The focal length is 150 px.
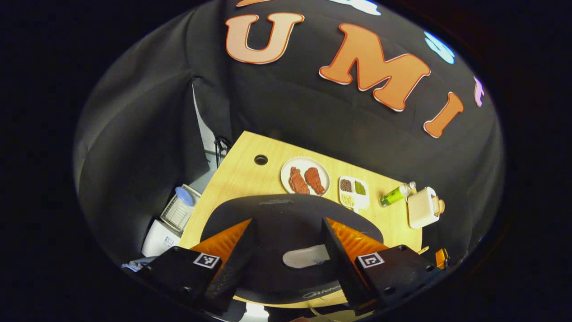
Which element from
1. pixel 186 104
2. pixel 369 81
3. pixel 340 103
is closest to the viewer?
pixel 369 81

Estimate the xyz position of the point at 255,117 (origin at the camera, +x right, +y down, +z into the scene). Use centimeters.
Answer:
(-14.4, -23.6, 64.8)

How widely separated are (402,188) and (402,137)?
0.26m

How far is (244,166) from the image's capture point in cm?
54.8

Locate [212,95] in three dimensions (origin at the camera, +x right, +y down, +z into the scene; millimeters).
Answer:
(-415, -425, 670)

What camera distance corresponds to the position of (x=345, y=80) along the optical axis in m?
0.39

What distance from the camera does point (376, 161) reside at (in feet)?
2.14

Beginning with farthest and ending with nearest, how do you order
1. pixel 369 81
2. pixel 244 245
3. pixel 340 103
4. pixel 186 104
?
1. pixel 186 104
2. pixel 340 103
3. pixel 369 81
4. pixel 244 245

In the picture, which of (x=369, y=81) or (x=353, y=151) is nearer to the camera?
(x=369, y=81)

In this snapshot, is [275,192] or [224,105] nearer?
[275,192]

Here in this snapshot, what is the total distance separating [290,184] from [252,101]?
0.43 m

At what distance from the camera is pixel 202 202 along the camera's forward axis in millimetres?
412

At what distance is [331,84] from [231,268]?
55.2cm

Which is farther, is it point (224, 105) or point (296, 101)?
point (224, 105)

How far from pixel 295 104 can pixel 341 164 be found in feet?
1.27

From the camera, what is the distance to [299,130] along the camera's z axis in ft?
2.05

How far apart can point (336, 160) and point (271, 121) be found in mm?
379

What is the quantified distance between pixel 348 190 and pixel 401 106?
1.499ft

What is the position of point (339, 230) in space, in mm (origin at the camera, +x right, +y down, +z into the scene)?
(51, 75, 117)

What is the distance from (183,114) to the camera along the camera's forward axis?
66.6 centimetres

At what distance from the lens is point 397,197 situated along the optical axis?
1.522ft

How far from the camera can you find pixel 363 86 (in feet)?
1.25

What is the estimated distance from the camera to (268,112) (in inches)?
23.85
